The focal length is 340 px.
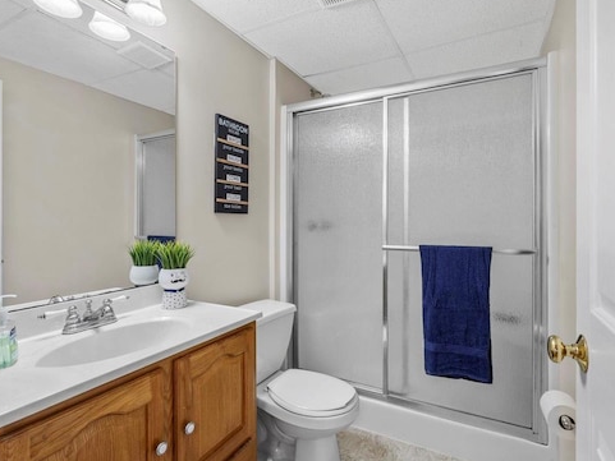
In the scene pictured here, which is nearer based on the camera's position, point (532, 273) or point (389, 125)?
point (532, 273)

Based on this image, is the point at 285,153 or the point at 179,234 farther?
the point at 285,153

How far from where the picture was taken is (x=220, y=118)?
6.18ft

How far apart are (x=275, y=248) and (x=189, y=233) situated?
2.31 ft

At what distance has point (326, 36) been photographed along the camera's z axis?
1.97m

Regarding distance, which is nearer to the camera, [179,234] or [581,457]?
[581,457]

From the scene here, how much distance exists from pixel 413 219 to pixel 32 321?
1.73m

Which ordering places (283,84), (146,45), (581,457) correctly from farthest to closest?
1. (283,84)
2. (146,45)
3. (581,457)

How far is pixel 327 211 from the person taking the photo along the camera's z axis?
7.28ft

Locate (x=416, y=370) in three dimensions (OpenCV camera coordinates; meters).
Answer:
(0.64, 0.81, 1.95)

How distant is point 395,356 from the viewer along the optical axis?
78.9 inches

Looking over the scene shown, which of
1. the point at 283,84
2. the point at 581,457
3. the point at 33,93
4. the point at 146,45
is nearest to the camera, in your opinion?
the point at 581,457

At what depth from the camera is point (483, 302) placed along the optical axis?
1668 millimetres

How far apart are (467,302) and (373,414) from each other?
0.90 metres

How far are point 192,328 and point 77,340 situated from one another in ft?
1.20

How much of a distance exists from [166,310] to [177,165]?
2.26 feet

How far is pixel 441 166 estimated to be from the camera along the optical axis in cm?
183

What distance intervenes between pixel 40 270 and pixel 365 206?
156 centimetres

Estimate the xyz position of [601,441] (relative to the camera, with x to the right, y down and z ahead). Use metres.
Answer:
(0.49, 0.35, 0.54)

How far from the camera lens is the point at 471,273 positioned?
1.70m

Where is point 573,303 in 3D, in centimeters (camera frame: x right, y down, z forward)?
(108, 29, 131)

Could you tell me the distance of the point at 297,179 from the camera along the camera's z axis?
2.34 m

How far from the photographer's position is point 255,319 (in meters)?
1.48
